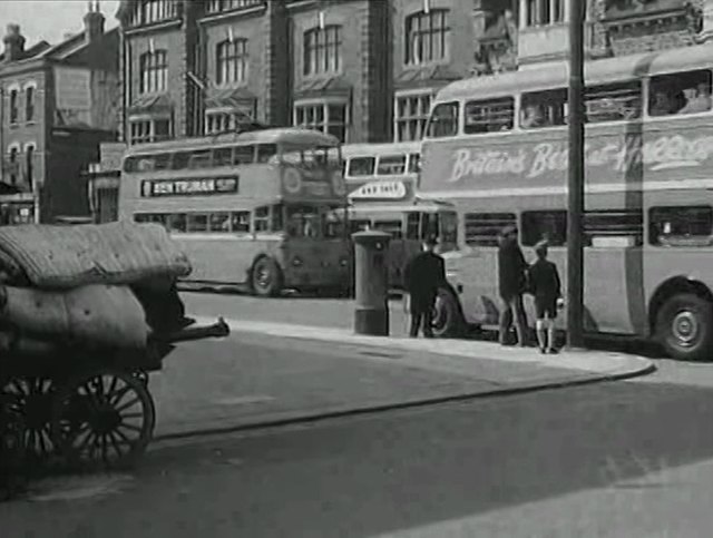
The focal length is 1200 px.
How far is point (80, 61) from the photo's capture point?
67875 mm

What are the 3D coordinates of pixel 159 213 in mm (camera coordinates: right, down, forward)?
(-6047, -1713, 37000)

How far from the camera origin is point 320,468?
9.28m

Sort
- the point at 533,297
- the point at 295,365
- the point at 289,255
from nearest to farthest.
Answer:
the point at 295,365, the point at 533,297, the point at 289,255

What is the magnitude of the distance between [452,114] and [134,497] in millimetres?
14139

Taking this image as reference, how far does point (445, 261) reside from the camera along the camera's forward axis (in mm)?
20781

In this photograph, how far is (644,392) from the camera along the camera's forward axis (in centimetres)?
1416

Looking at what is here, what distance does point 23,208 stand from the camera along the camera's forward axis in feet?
207

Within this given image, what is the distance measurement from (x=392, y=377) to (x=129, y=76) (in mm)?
49034

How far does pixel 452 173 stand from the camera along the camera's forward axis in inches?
833

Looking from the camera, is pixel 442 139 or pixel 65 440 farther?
pixel 442 139

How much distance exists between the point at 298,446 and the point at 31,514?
10.4 ft

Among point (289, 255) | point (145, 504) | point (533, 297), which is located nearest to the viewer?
point (145, 504)

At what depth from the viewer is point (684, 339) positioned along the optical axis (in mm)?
17766

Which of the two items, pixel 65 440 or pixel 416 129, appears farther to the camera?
pixel 416 129

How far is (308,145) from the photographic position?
33.3 m

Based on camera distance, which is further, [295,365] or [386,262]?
[386,262]

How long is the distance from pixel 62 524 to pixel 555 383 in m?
8.48

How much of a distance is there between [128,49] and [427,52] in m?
20.8

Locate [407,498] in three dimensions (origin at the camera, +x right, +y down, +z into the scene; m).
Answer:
(0.34, 1.54, 8.07)

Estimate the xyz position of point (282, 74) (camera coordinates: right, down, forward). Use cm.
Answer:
(-323, -849, 5238)

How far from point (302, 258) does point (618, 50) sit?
39.2 ft

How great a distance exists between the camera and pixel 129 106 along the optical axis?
60.4m
